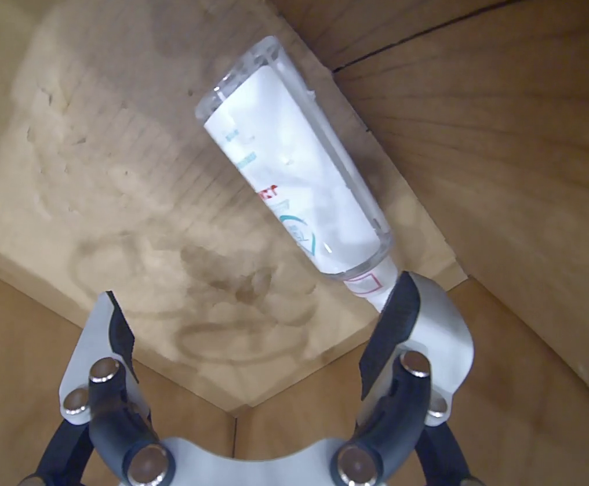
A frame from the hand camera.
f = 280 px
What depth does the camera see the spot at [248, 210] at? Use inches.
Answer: Its depth is about 6.0 in.
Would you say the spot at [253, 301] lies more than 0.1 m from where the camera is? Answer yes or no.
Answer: yes
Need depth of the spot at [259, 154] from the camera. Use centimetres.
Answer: Estimated at 10.6 cm.
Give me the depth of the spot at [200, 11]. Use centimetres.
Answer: The depth is 11.2 cm.
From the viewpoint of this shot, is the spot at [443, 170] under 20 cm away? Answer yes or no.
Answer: yes
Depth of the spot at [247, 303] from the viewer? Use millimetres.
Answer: Around 180 mm.
